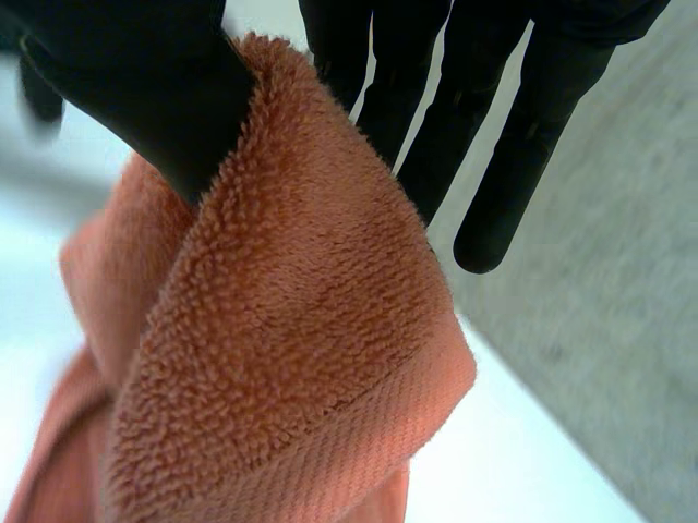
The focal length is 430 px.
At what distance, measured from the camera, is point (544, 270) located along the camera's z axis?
0.646m

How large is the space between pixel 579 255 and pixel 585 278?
34mm

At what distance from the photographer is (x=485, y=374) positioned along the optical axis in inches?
24.68

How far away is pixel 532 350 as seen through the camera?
2.148ft

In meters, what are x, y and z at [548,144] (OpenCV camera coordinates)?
(0.056, -0.032, 0.119)

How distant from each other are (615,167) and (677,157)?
0.225 ft

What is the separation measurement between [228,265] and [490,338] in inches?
27.18

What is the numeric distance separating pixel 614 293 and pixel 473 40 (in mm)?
597

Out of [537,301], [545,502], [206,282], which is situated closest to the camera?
[206,282]

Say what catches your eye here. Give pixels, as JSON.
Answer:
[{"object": "orange towel", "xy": [285, 361]}]

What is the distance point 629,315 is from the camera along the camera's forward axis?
0.579 metres

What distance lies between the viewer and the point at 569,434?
0.621 meters

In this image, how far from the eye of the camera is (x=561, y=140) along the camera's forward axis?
633 mm

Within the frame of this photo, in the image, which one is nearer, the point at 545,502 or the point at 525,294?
the point at 545,502

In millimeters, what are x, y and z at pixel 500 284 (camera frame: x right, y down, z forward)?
(248, 43, 689)

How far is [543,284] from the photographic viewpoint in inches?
25.47

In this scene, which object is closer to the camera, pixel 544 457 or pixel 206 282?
pixel 206 282

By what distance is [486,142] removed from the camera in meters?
0.702
